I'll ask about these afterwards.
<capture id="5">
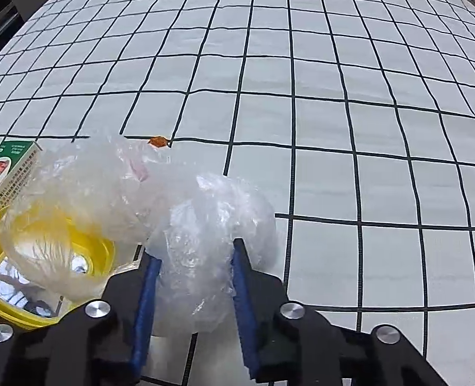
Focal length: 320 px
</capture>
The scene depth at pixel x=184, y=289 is 11.0 centimetres.
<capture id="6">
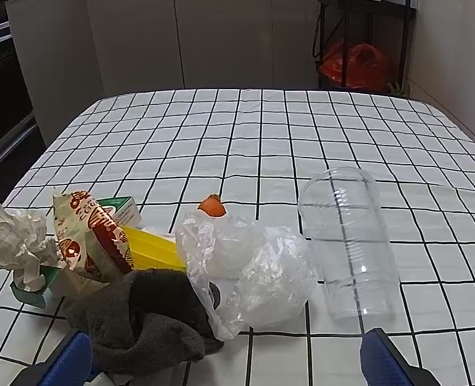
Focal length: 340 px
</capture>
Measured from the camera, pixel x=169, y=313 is 17.7 centimetres away.
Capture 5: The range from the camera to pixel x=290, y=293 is 14.8 centimetres.
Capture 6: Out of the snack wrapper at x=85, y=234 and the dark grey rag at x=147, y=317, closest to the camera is the dark grey rag.
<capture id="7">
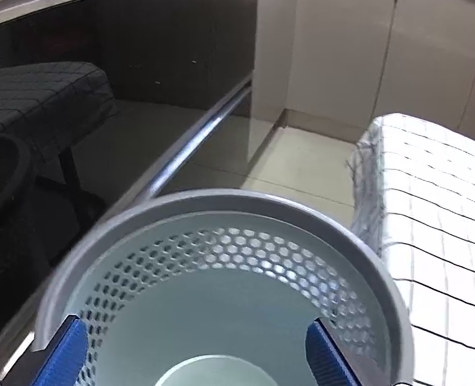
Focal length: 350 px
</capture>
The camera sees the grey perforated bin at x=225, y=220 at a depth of 32.2 centimetres.
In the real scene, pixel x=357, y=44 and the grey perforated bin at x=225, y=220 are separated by 108.2 centimetres, point to point.
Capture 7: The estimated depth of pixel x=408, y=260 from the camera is 29.0 centimetres.
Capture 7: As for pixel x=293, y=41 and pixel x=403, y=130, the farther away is pixel x=293, y=41.
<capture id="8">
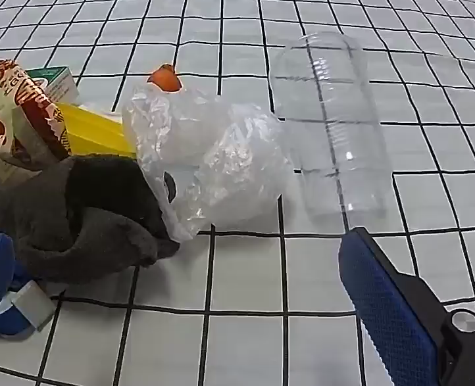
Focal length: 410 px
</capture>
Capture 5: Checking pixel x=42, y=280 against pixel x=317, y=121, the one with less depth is pixel x=42, y=280.
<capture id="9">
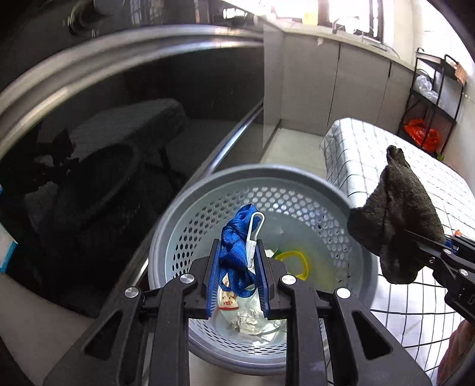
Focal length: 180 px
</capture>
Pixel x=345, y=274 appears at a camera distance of 20.3 centimetres.
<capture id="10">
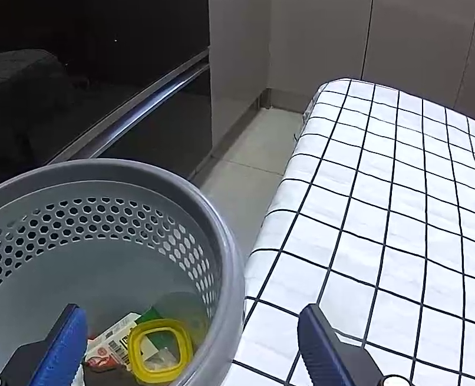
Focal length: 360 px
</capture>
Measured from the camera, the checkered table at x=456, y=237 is 29.1 centimetres away.
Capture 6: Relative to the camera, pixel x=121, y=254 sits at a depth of 18.2 centimetres.
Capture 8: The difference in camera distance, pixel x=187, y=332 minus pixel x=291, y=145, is -7.9 centimetres.
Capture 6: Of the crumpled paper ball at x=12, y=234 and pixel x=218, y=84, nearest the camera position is the crumpled paper ball at x=12, y=234.
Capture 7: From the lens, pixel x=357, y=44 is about 112.3 centimetres away.
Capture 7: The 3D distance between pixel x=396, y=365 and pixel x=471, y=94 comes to 123.8 centimetres.
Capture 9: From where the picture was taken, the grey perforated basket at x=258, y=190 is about 29.0 centimetres away.
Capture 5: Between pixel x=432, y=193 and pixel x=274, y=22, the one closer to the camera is pixel x=432, y=193.
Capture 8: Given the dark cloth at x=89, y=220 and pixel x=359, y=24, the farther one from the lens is pixel x=359, y=24.
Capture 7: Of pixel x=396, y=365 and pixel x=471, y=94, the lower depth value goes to pixel x=396, y=365.
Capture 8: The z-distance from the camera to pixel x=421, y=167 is 26.1 centimetres.
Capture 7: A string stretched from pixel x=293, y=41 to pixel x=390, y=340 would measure 118.0 centimetres.
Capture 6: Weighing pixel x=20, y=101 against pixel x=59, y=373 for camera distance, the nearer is pixel x=59, y=373.
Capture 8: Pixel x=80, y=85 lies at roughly 29.9 centimetres from the camera.
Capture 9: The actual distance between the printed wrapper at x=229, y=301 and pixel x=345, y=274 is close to 25.1 centimetres.
